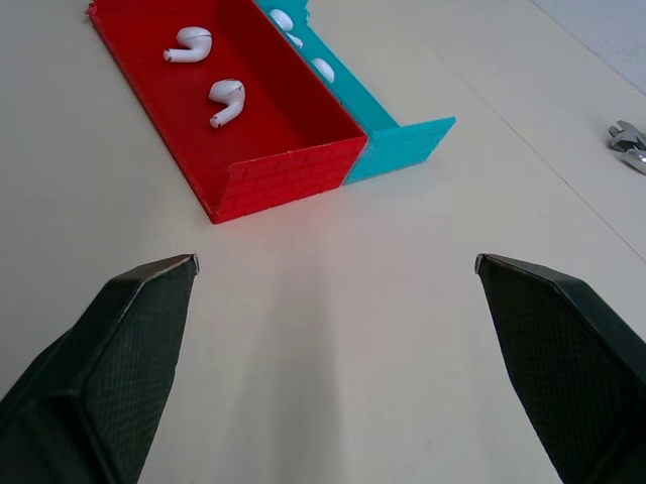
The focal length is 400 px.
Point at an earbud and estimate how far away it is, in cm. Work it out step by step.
Pixel: (196, 39)
Edge pixels: (187, 27), (187, 62)
Apparent size = 62 − 27 = 35 px
Actual size ≈ 2.0 cm
Distance from the camera = focal length × actual size / apparent size = 400 × 2.0 / 35 = 22.9 cm
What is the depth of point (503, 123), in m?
0.353
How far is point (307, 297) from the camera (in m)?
0.173
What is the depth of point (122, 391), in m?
0.062
